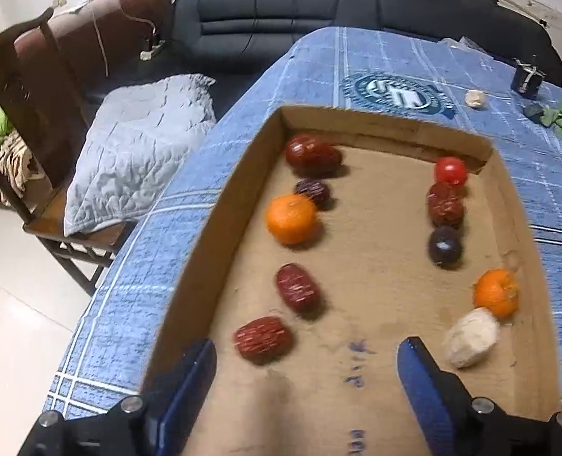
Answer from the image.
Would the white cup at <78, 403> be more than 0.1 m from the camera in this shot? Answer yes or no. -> I can't find the white cup in this picture.
